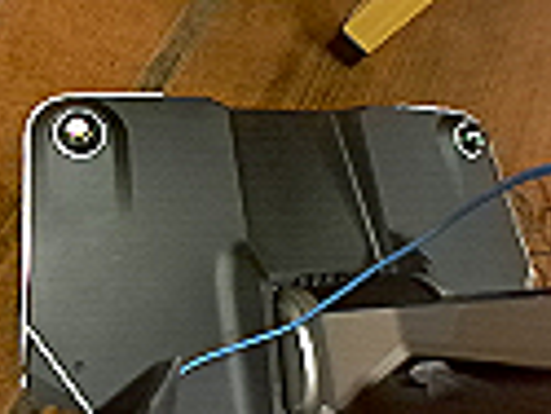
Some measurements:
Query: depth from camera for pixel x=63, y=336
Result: approx. 14.1 in
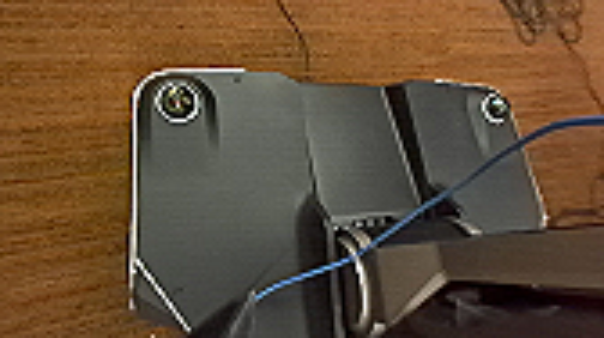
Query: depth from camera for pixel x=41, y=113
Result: approx. 21.8 in
